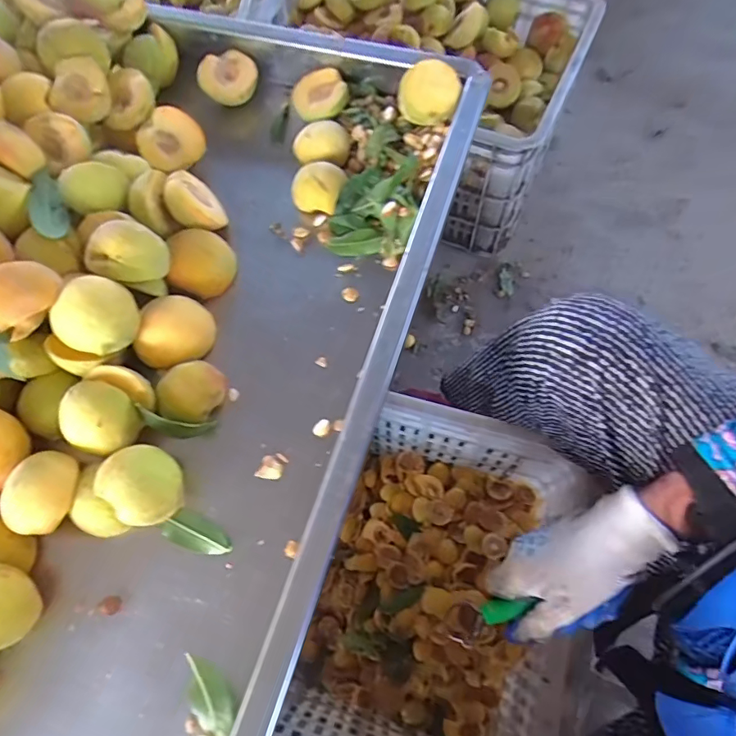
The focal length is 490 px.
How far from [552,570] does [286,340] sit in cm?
27.9

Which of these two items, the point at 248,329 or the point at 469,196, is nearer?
the point at 248,329

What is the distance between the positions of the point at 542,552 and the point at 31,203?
1.645 feet

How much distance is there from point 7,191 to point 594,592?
55.4 centimetres

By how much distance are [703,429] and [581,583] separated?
14.6 cm

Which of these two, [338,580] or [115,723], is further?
[338,580]

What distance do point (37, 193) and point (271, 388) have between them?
0.859 feet

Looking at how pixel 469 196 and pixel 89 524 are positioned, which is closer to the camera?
pixel 89 524

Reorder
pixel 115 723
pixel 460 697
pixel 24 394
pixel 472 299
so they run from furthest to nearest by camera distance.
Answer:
pixel 472 299 → pixel 460 697 → pixel 24 394 → pixel 115 723

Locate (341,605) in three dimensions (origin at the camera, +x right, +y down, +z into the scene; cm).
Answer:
(-3.7, 32.5, 67.5)

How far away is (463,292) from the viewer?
928 millimetres

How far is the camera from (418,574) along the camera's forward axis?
0.616 metres

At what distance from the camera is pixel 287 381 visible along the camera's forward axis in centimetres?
42.0

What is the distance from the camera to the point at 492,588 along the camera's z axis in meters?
0.400

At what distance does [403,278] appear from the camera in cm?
38.9

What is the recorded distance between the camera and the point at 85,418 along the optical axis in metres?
0.367

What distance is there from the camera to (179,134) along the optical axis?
49.4cm

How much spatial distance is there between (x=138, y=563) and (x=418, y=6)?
0.919m

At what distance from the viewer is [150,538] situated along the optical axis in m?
0.378

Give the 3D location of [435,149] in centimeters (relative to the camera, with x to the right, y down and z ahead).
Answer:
(6.5, -21.0, 47.2)

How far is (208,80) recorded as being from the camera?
20.66 inches

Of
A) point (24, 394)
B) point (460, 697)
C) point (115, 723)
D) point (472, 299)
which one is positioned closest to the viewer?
point (115, 723)

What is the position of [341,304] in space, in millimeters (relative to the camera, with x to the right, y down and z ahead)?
(-24, -58, 448)
